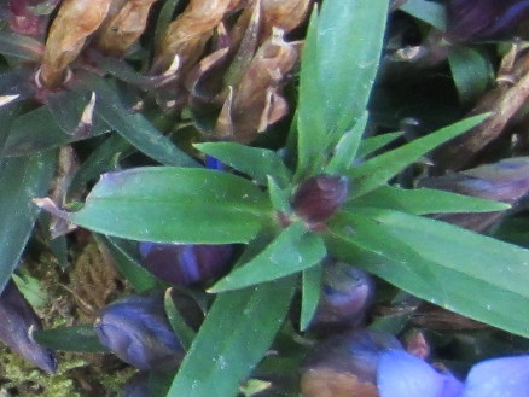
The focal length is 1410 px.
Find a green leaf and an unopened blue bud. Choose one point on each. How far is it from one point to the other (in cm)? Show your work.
Green leaf: pixel (525, 295), depth ~ 17.4 cm
Unopened blue bud: pixel (139, 333), depth ~ 18.5 cm
Offset across the image ~ 4.9 cm
Depth offset = 18.5 - 17.4 = 1.1 cm
Total distance = sqrt(offset across the image**2 + depth offset**2) = sqrt(4.9**2 + 1.1**2) = 5.0 cm
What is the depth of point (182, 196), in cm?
17.4
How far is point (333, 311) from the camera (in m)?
0.180
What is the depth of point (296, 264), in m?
0.170
